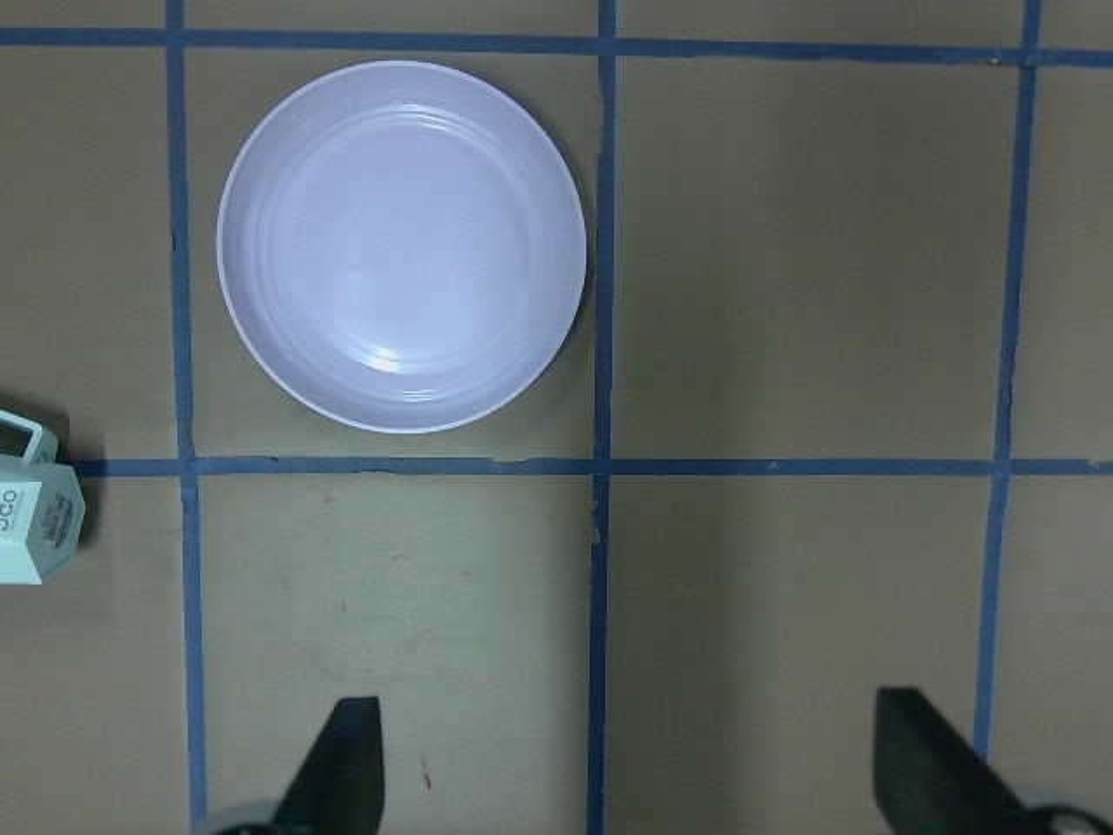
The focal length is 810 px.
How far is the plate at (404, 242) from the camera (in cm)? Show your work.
Real span ≈ 19.8 cm
Edges: (401, 61), (401, 432)
Span in the image = 432 − 61 = 371 px
Depth = focal length × real span / span in the image = 810 × 19.8 / 371 = 43.2 cm
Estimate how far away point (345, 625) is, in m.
0.484
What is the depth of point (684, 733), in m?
0.496
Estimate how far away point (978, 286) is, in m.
0.475
